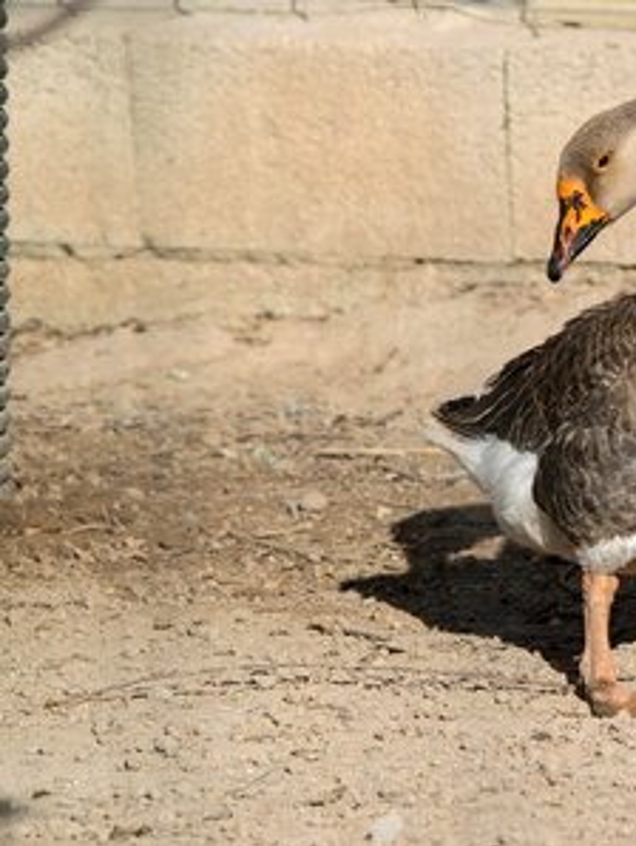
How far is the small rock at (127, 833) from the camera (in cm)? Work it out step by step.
Edge pixels: (109, 833), (151, 831)
Real span ≈ 9.0 cm
Span in pixels = √((151 - 109)² + (833 - 831)²) = 42 px
Focal length ≈ 4200 px
Depth = focal length · real span / span in pixels = 4200 · 9.0 / 42 = 900.0 cm
